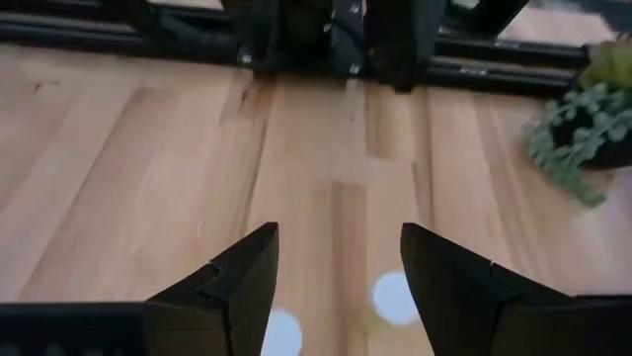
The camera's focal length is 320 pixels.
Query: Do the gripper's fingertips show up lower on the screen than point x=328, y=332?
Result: no
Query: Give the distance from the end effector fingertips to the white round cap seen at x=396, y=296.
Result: ~7.6 cm
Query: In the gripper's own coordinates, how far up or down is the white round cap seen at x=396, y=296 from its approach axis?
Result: down by 5.8 cm
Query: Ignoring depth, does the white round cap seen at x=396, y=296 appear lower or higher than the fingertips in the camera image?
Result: lower
